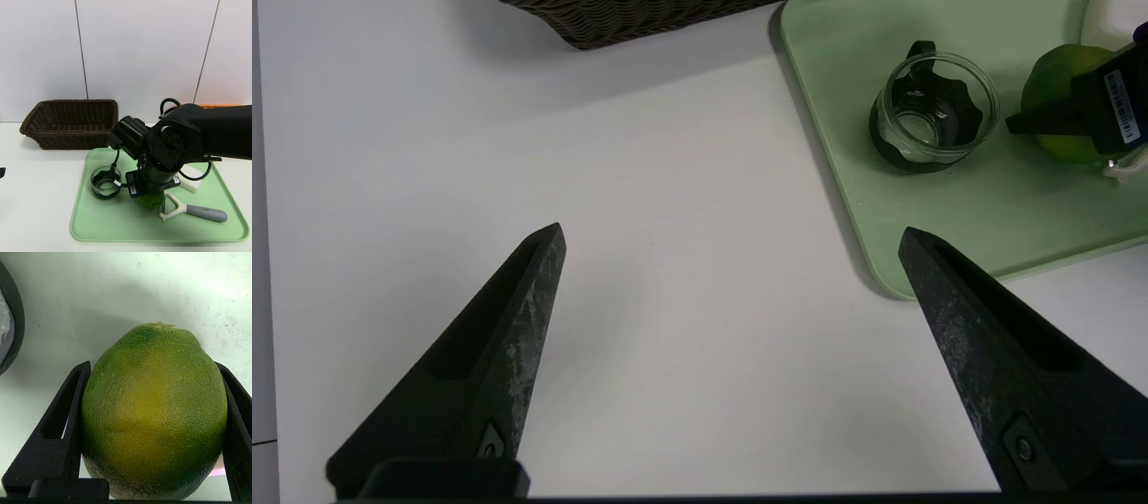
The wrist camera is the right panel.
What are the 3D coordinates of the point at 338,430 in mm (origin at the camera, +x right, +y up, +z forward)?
(-248, -121, 307)

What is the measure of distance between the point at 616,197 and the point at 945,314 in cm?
27.4

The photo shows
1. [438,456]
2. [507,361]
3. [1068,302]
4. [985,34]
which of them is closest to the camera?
[438,456]

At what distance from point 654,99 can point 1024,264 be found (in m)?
0.301

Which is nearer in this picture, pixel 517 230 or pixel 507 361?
pixel 507 361

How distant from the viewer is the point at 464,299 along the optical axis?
1.072 ft

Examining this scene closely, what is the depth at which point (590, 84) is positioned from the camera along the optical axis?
1.211ft

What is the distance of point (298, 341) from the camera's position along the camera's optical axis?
1.059ft

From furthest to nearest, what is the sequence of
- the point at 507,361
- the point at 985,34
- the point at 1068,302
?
the point at 985,34 > the point at 1068,302 > the point at 507,361

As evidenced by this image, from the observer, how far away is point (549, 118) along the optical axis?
362mm

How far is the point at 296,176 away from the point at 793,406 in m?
0.421

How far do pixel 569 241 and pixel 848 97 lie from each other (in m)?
0.244

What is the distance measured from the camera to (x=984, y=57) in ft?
1.186

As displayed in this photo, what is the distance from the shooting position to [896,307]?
31.6cm

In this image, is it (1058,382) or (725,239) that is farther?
(725,239)

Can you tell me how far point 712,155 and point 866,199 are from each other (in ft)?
0.394

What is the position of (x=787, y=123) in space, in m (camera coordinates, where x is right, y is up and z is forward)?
(0.069, 0.103, 0.355)

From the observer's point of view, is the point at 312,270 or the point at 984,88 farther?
the point at 312,270

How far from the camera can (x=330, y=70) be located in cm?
38.0

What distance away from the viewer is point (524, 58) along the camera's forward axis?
37.7 centimetres

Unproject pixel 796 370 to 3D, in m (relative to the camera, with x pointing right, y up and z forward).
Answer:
(0.067, -0.078, 0.308)

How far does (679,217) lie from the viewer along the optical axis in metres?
0.337

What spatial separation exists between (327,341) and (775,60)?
1.322ft
